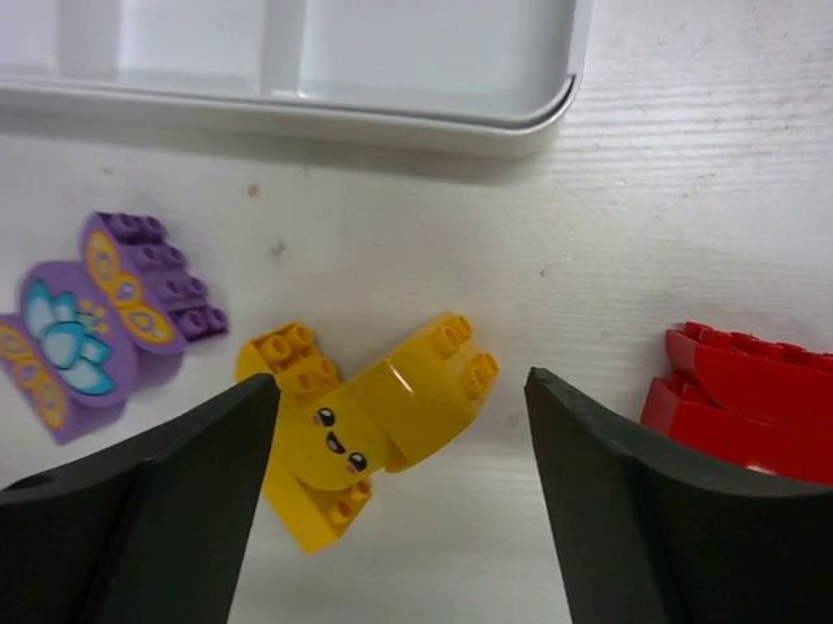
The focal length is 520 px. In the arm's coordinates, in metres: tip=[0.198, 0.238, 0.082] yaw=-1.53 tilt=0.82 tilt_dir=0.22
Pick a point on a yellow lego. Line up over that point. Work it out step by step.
Yellow lego: pixel (385, 419)
Going straight down, the gripper lands at: (409, 374)
Offset right in the image ≈ -0.008 m
Offset up in the image ≈ -0.016 m
Image right, in the arm's axes = (cos(yaw), sin(yaw)) = (cos(-1.53), sin(-1.53)) = (0.041, -0.999)
Image up, in the arm's axes = (-sin(yaw), cos(yaw)) = (0.999, 0.041)
Move = offset right × image right + offset up × image up = -0.008 × (0.041, -0.999) + (-0.016) × (0.999, 0.041) = (-0.016, 0.007) m
New position = tip + move = (0.198, 0.238) + (-0.016, 0.007) = (0.182, 0.245) m
Distance to move = √((-0.016)² + 0.007²) = 0.017 m
Lined up already (within 0.02 m)? 0.017 < 0.02, so yes
